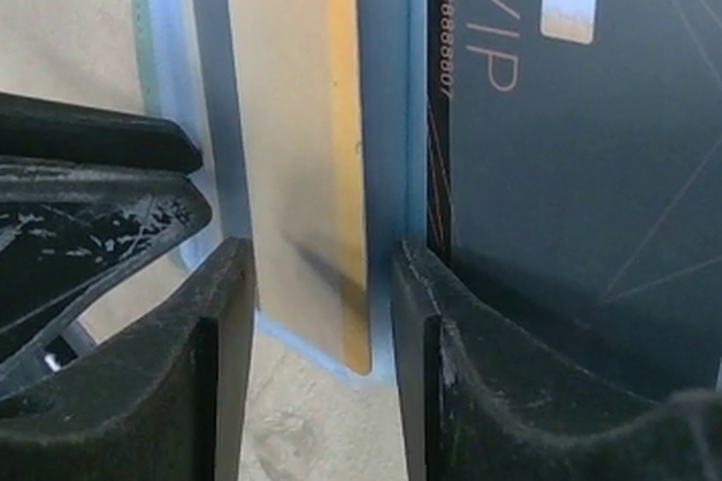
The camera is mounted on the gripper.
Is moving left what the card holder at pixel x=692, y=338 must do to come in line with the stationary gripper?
yes
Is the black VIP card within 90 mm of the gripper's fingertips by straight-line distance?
yes
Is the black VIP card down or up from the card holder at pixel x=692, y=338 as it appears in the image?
up
